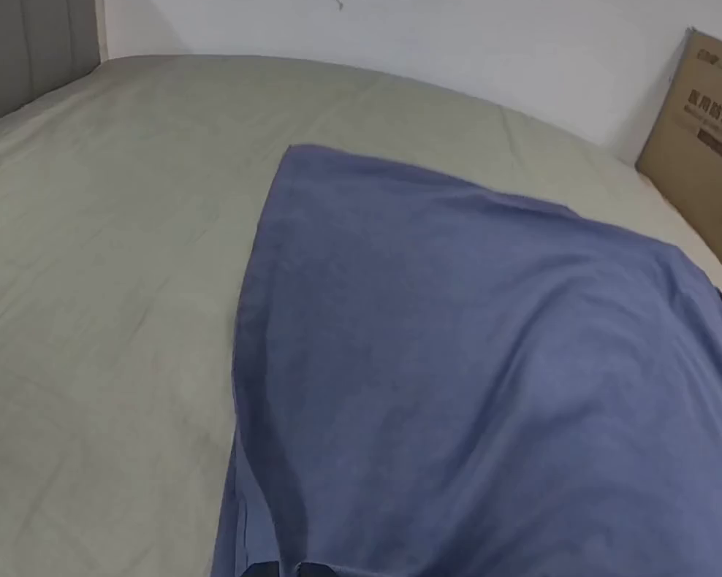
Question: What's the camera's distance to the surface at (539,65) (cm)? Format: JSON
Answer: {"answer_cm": 96.1}

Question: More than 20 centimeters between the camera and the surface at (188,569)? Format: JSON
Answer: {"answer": false}

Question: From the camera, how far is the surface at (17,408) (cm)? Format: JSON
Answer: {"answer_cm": 16.0}

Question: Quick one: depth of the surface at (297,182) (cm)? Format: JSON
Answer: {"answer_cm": 39.0}

